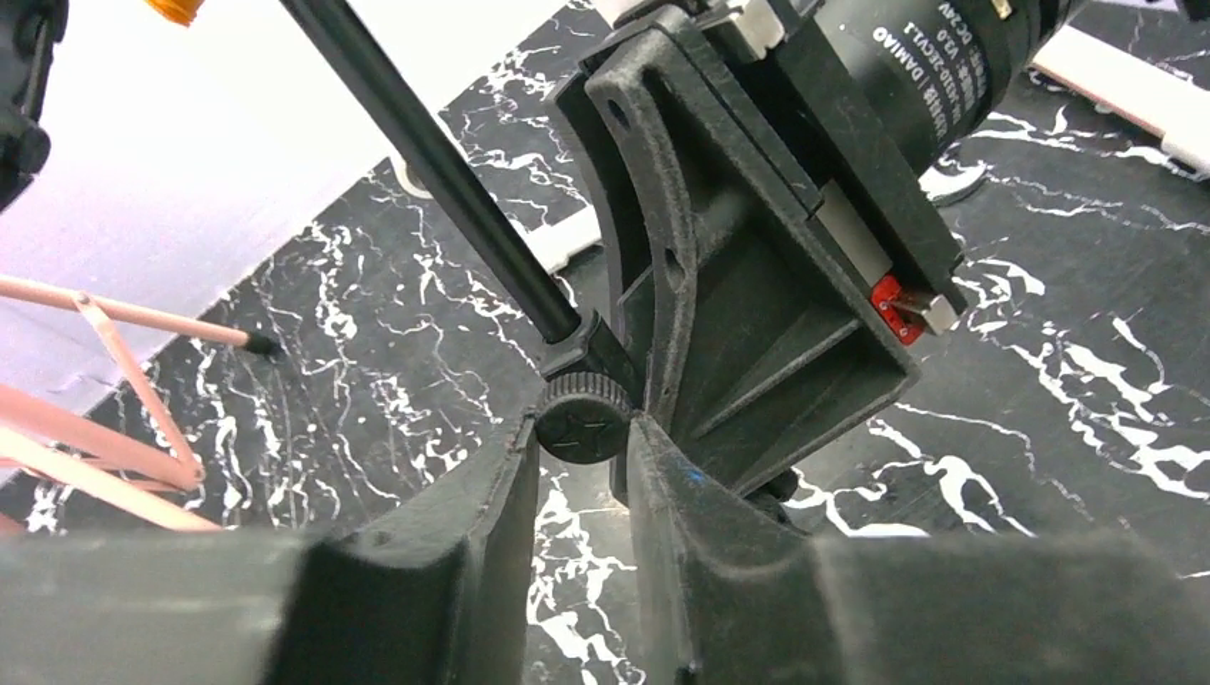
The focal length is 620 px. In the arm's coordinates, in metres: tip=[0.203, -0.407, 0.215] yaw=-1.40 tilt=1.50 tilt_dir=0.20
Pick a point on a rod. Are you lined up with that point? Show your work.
Rod: pixel (375, 84)
Where the gripper would land if lowered vertically: (584, 421)
Offset right in the image ~ -0.027 m
Offset up in the image ~ 0.060 m
Image right, in the arm's axes = (cos(yaw), sin(yaw)) = (cos(-1.40), sin(-1.40)) = (0.170, -0.985)
Image up, in the arm's axes = (-sin(yaw), cos(yaw)) = (0.985, 0.170)
Move = offset right * image right + offset up * image up = -0.027 * (0.170, -0.985) + 0.060 * (0.985, 0.170) = (0.055, 0.037) m
Target = tip + move = (0.203, -0.407) + (0.055, 0.037) = (0.258, -0.370) m
Length of the move = sqrt(0.055**2 + 0.037**2) = 0.066 m
Lined up (within 0.02 m)? 0.066 >= 0.02, so no
